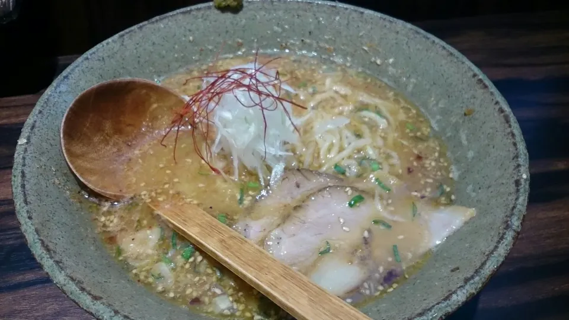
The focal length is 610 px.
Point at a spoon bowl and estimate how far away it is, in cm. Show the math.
Location: (114, 130)
Edge pixels: (77, 176), (152, 82)
Size in pixels = sqrt((152 - 77)^2 + (176 - 82)^2) = 120 px
True size ≈ 5.8 cm
Distance from the camera = focal length * true size / size in pixels = 610 * 5.8 / 120 = 29.5 cm
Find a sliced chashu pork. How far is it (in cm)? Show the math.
Location: (322, 223)
Edge pixels: (235, 226), (470, 217)
Size in pixels = sqrt((470 - 235)^2 + (226 - 217)^2) = 235 px
True size ≈ 10.4 cm
Distance from the camera = focal length * true size / size in pixels = 610 * 10.4 / 235 = 27.0 cm
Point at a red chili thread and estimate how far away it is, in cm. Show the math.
Location: (214, 98)
Edge pixels: (160, 141), (279, 77)
Size in pixels = sqrt((279 - 160)^2 + (141 - 77)^2) = 135 px
True size ≈ 6.9 cm
Distance from the camera = focal length * true size / size in pixels = 610 * 6.9 / 135 = 31.2 cm
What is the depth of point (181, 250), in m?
0.27
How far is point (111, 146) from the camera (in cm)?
29.2
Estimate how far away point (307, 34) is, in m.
0.36
